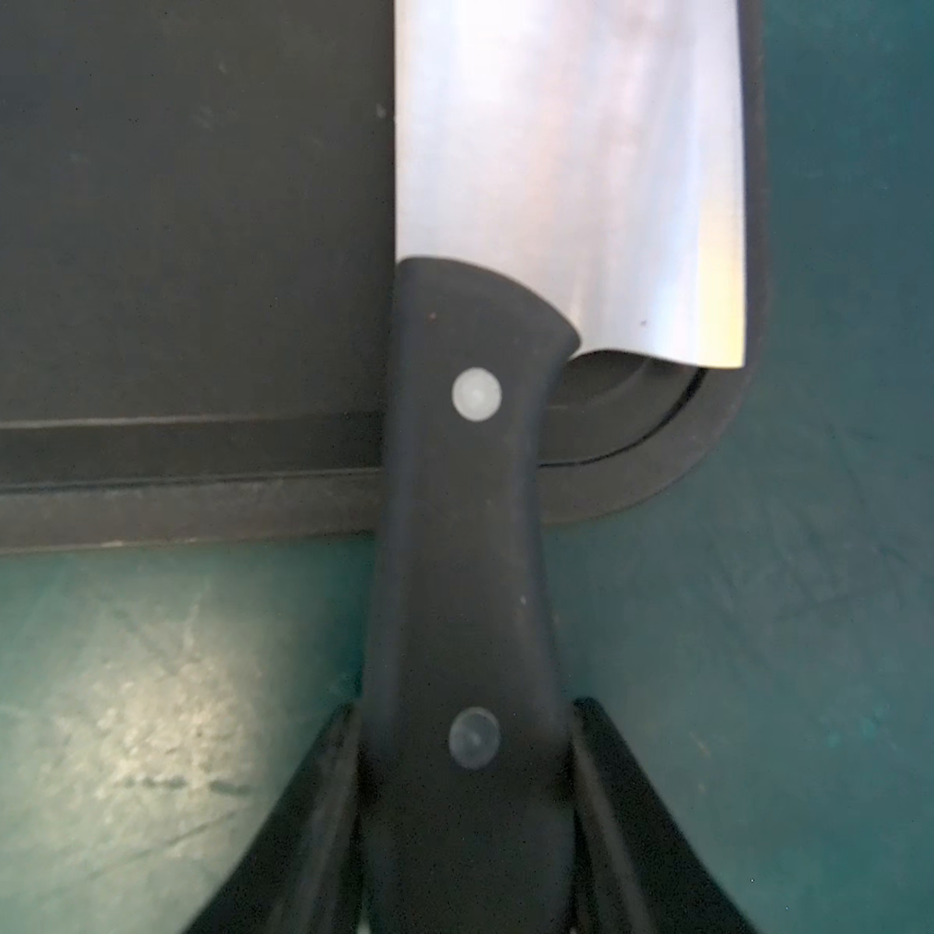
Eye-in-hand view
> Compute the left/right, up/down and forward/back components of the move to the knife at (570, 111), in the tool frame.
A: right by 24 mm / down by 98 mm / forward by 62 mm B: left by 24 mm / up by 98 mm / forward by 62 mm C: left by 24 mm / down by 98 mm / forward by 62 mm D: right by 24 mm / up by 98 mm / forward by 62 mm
D
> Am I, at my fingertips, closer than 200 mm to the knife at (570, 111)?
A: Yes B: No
A
